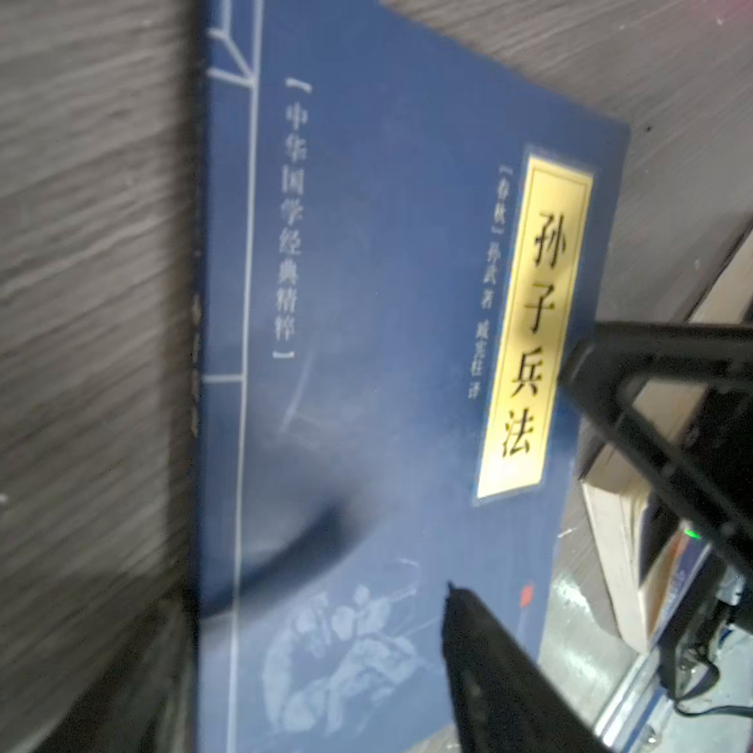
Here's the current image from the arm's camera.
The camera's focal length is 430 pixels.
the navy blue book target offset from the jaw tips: 2.2cm right; 7.9cm up; 3.9cm forward
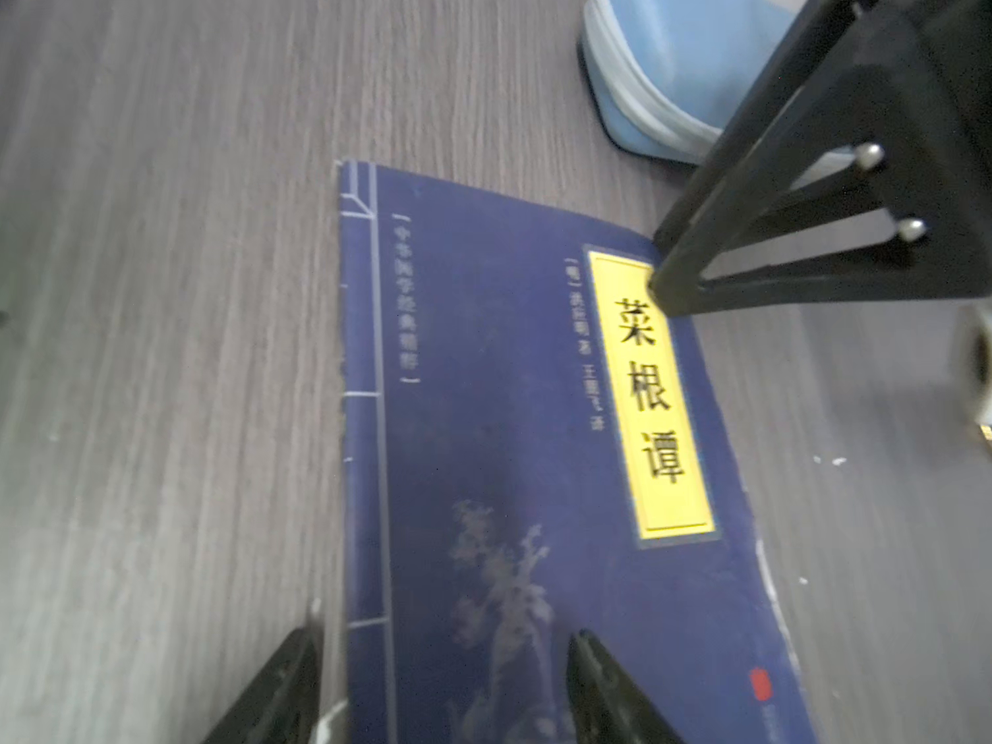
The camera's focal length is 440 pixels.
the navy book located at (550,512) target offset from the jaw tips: 3.0cm right; 0.6cm up; 3.5cm forward
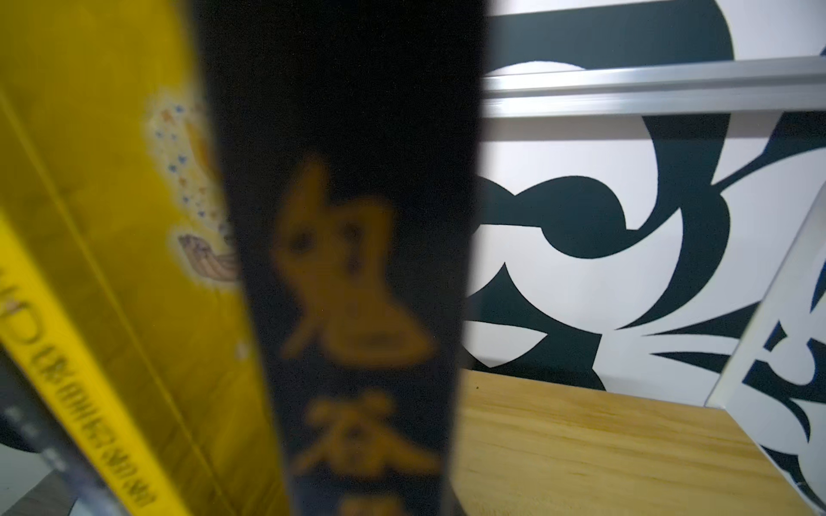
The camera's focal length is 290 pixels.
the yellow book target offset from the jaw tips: 5.2cm left; 4.9cm up; 1.6cm back
